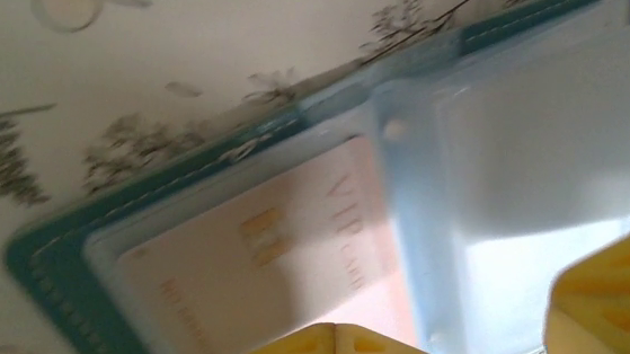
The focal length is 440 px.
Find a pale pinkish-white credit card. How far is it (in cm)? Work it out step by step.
Location: (298, 253)
Edges: (138, 300), (393, 239)
Size in pixels = sqrt((393 - 138)^2 + (300 - 239)^2) = 262 px
Real size: about 5.7 cm
Distance = focal length * real size / size in pixels = 440 * 5.7 / 262 = 9.6 cm
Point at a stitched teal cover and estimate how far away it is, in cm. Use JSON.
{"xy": [45, 260], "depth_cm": 7.6}
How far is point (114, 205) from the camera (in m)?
0.08
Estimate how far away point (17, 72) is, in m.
0.07
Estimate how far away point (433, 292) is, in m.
0.12
